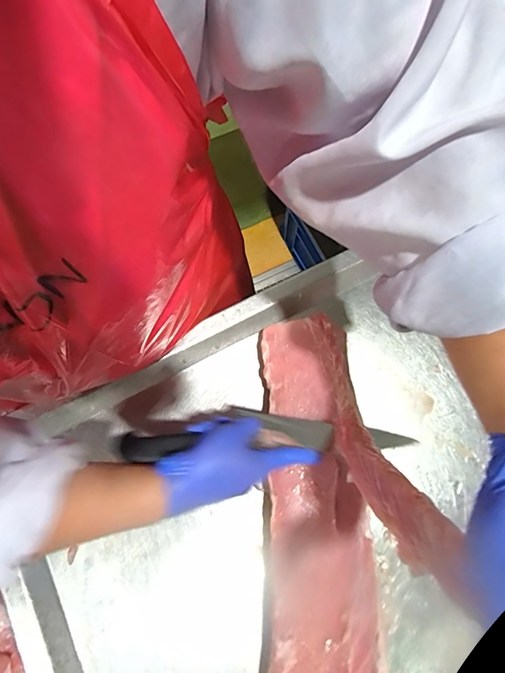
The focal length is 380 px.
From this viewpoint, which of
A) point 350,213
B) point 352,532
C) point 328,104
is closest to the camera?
point 328,104

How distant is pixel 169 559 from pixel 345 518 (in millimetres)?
237

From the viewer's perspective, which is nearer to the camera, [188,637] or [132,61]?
[132,61]

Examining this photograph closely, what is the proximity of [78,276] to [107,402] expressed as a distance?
0.313 metres

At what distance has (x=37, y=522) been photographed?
27.5 cm

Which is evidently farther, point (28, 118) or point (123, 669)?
point (123, 669)

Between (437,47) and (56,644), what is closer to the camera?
(437,47)

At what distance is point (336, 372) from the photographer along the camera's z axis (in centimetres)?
48.0

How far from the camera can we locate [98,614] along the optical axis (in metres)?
0.457

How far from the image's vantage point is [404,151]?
212mm

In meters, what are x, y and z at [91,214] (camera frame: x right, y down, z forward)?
(-0.094, -0.071, 0.219)

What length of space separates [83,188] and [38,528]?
0.792 feet

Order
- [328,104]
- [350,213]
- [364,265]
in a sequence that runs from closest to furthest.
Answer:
[328,104], [350,213], [364,265]

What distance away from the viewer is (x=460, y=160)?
21.3cm

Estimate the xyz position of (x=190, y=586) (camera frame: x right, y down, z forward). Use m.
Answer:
(-0.079, 0.322, 0.484)

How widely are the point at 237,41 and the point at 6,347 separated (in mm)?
243

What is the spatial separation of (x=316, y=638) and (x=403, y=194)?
17.76 inches

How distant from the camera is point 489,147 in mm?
206

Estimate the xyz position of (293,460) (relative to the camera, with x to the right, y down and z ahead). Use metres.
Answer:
(0.044, 0.133, 0.404)

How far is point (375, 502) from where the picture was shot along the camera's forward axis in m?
0.336

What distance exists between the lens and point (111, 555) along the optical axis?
0.476 meters

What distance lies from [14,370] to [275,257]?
4.264 feet

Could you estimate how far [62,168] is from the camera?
19.3cm
